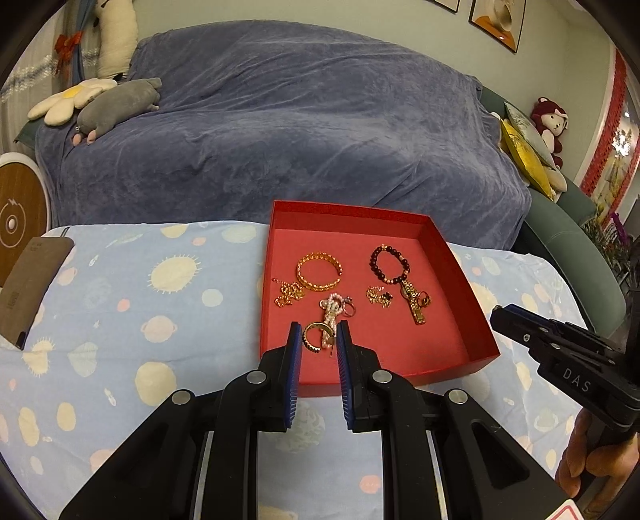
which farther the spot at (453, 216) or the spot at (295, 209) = spot at (453, 216)
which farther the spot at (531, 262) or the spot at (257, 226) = spot at (531, 262)
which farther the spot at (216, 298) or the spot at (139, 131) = spot at (139, 131)
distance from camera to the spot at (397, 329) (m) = 0.274
